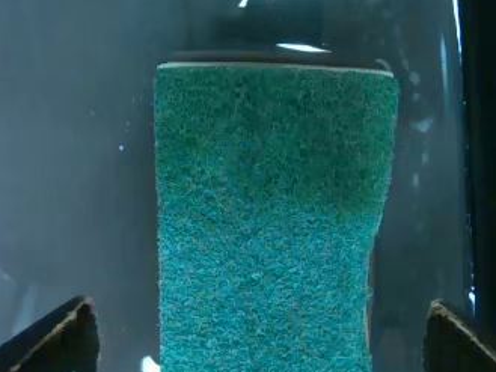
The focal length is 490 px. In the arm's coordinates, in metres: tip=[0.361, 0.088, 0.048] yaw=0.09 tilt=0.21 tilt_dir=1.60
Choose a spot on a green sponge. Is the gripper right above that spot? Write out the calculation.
Green sponge: pixel (275, 133)
Going straight down, the gripper lands at: (258, 276)
Gap right in the picture ≈ 0.004 m
Gap up in the picture ≈ 0.034 m
Picture right, in the arm's axes = (cos(yaw), sin(yaw)) = (cos(0.09), sin(0.09)) = (0.996, 0.090)
Picture up, in the arm's axes = (-sin(yaw), cos(yaw)) = (-0.090, 0.996)
Move = gap right × picture right + gap up × picture up = 0.004 × (0.996, 0.090) + 0.034 × (-0.090, 0.996) = (0.001, 0.034) m
New position = tip + move = (0.361, 0.088) + (0.001, 0.034) = (0.362, 0.122) m
Length of the move = √(0.001² + 0.034²) = 0.034 m
Lined up (within 0.02 m)? 0.034 ≥ 0.02, so no
